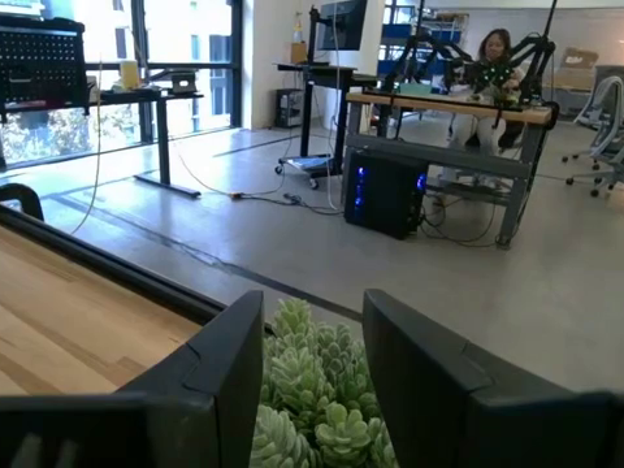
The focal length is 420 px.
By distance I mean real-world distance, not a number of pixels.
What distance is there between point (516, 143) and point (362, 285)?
1.48m

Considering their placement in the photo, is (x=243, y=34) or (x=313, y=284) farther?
(x=243, y=34)

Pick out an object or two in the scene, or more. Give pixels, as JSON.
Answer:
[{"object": "person", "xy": [493, 50]}]

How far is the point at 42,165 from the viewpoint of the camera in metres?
3.54

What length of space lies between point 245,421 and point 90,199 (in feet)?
11.07

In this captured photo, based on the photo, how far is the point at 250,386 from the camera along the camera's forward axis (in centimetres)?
8.1

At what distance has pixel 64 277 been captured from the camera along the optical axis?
0.45 meters

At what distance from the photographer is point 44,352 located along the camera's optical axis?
1.098 feet

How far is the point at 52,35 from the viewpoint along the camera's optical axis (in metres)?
2.04

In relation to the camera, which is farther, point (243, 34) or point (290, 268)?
point (243, 34)

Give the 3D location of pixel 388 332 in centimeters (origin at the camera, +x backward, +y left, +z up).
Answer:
(-8.8, -1.5, -2.0)

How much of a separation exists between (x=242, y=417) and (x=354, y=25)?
3711 millimetres

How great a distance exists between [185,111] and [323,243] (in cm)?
302.3

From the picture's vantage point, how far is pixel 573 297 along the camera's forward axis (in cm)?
229.6

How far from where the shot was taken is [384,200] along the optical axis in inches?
113.38

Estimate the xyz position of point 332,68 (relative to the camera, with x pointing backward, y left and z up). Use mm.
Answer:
(-3432, -154, 1335)

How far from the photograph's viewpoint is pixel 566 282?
244.1cm

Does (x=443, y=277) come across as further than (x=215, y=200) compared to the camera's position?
No
